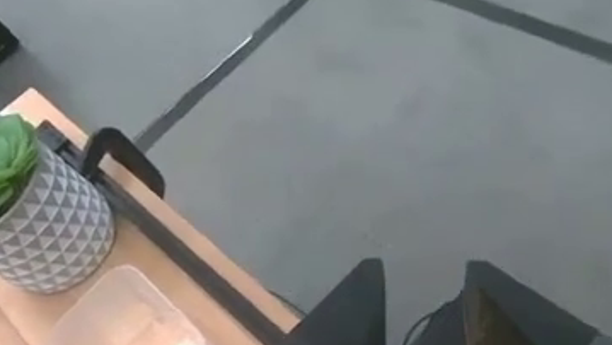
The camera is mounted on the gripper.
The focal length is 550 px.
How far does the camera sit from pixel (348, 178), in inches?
64.1 in
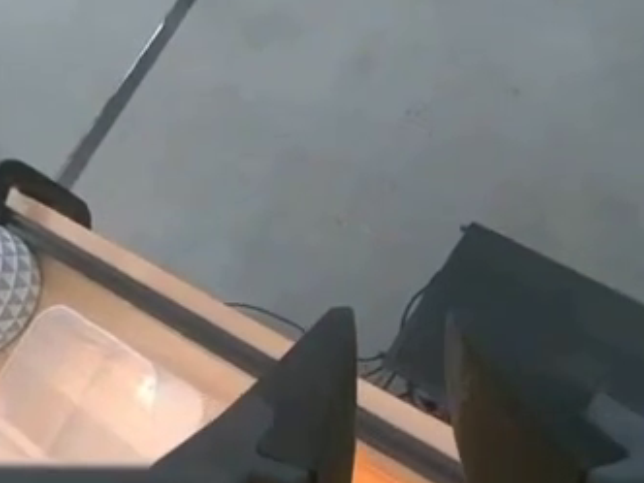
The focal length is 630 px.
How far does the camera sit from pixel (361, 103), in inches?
63.8 in
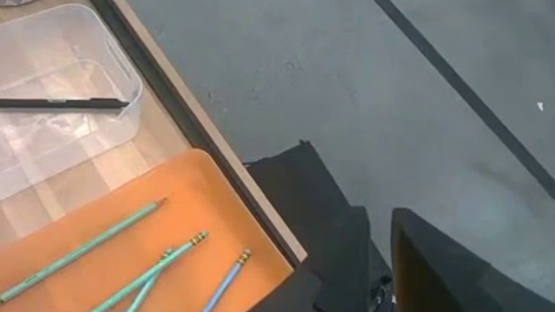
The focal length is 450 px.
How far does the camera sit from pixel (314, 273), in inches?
2.8 in
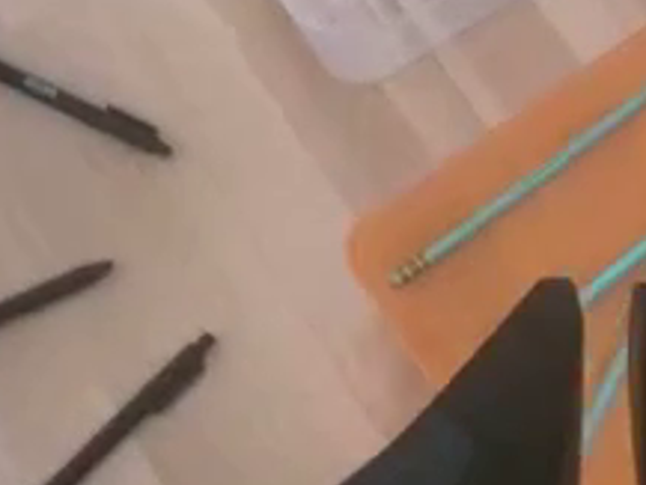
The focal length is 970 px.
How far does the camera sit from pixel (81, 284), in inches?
19.4 in
